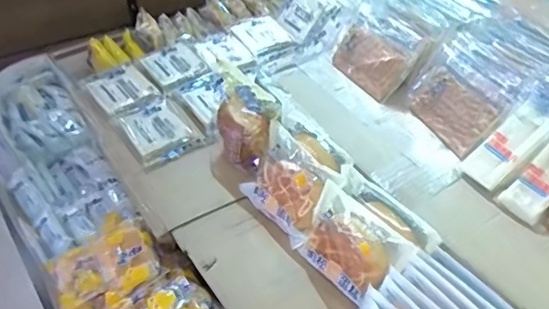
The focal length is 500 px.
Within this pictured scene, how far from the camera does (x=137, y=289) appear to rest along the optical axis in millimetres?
669

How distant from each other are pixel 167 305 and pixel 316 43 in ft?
2.034

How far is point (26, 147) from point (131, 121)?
0.300m

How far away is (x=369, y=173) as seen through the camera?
2.192 ft

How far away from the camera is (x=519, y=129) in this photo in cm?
64.1

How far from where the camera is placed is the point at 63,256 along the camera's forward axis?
0.776 m

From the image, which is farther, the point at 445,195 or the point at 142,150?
the point at 142,150

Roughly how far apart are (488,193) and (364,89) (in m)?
0.266

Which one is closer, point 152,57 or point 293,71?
point 293,71

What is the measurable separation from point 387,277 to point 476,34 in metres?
0.429

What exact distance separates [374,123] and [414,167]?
4.30 inches

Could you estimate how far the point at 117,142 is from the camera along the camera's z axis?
2.804 feet

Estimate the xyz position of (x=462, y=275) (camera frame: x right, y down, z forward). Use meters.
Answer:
(0.210, 0.135, 0.550)

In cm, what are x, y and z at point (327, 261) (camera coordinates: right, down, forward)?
(6.8, 13.7, 63.9)

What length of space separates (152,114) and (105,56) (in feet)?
1.463

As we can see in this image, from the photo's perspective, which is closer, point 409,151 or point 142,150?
point 409,151

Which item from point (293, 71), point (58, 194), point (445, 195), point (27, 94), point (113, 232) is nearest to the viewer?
point (445, 195)

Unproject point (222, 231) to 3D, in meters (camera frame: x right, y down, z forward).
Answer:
(-0.074, 0.109, 0.711)

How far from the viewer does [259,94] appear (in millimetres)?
752

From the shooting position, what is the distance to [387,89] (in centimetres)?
78.2

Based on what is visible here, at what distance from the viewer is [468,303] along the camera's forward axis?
1.737 feet

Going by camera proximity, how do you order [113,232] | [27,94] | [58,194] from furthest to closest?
[27,94] → [58,194] → [113,232]

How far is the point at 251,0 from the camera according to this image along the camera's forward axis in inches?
53.91
